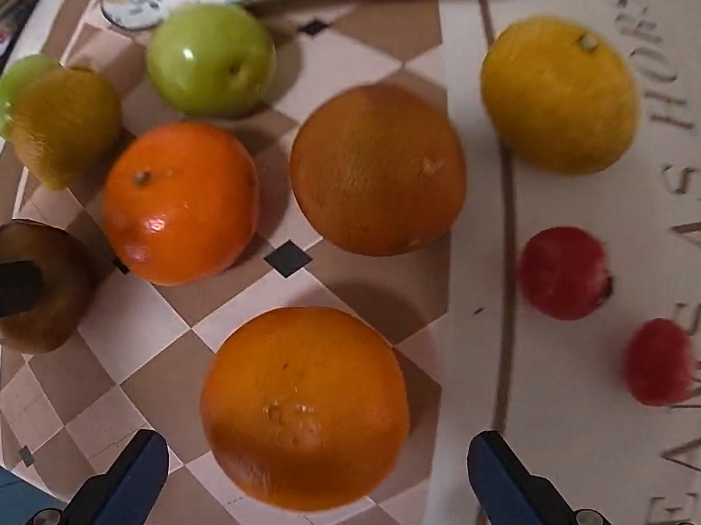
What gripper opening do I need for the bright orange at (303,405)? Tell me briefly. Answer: The true width of the bright orange at (303,405) is 0.060 m.
